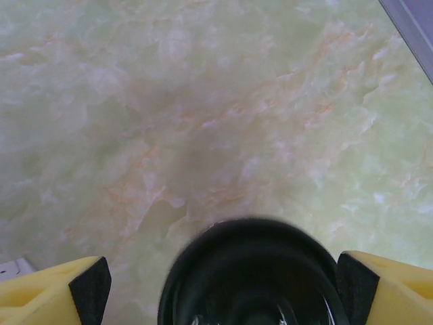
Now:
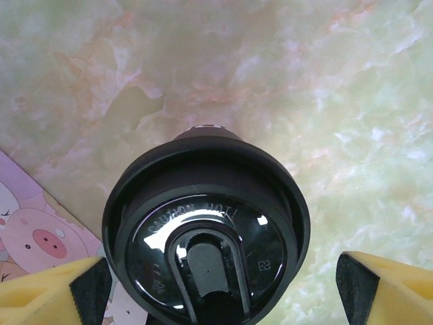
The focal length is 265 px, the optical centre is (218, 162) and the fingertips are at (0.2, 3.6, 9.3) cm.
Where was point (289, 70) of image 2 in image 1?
[284, 162]
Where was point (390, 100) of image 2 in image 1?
[377, 167]
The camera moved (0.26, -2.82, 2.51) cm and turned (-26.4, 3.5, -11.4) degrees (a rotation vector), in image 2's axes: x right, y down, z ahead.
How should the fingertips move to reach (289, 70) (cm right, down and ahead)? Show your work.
Match in image 1: (284, 162)
Lens distortion: small
Without the rotation = (284, 162) rotated by (26.4, -3.5, 11.4) degrees = (284, 46)
Parallax in y = 46 - 70 = -24 px
Pixels from centre = 46 - 162 = -116 px
Depth = (focal length × move down - pixels from centre × move ahead) / parallax = (265 × (-2.82) - (-116) × 2.51) / (-24) = (-747.3 - (-291.16)) / (-24) = -456.14 / (-24) = 19.0 cm
Right of the camera = (x - centre x) × depth / focal length = (289 - 218) × 19.0 / 265 = 5.1 cm
Down from the camera = (y - centre y) × depth / focal length = (70 - 162) × 19.0 / 265 = -6.6 cm
From the fingertips = (right, down, depth) - fingertips = (5.1, -6.6, 19.0) - (0.2, 3.6, 9.3) = (4.9, -10.2, 9.7) cm
Between the fingers? no
